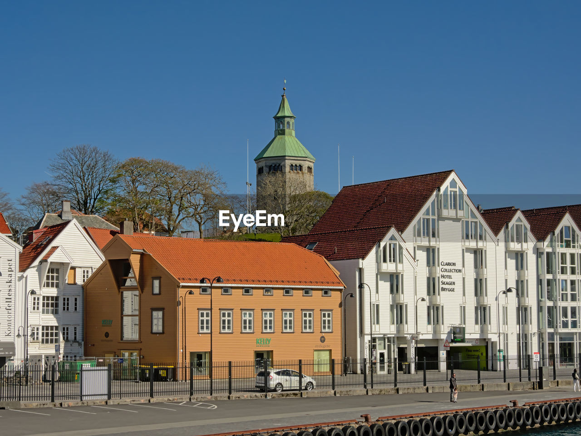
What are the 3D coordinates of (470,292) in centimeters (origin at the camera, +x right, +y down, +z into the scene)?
(1683, 696, 7794)

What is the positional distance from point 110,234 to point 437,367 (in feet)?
104

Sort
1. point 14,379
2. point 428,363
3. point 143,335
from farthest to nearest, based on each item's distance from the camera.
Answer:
point 428,363 → point 143,335 → point 14,379

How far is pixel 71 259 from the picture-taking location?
69.1m

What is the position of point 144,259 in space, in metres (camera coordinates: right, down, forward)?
(-11.22, 3.15, 64.06)

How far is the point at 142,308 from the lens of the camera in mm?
63969

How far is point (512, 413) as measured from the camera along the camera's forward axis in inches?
1746

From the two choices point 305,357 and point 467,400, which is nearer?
point 467,400

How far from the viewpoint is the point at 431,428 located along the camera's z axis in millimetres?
39344

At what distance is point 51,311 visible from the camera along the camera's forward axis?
6750cm

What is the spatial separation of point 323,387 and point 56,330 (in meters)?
26.0

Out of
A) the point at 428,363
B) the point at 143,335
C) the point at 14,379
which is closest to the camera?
the point at 14,379

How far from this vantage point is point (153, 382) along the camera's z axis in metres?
48.4

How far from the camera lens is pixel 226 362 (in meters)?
62.2

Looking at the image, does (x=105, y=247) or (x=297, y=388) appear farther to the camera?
(x=105, y=247)

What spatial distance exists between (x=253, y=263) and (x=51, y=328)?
1719 centimetres

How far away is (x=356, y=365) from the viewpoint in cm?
6247

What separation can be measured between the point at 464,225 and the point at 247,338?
84.5ft

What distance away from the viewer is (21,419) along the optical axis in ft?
121

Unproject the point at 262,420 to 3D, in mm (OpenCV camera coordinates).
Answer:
(-1265, 9167, 37875)

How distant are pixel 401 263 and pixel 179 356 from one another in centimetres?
2207

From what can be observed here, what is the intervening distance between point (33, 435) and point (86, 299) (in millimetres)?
37731
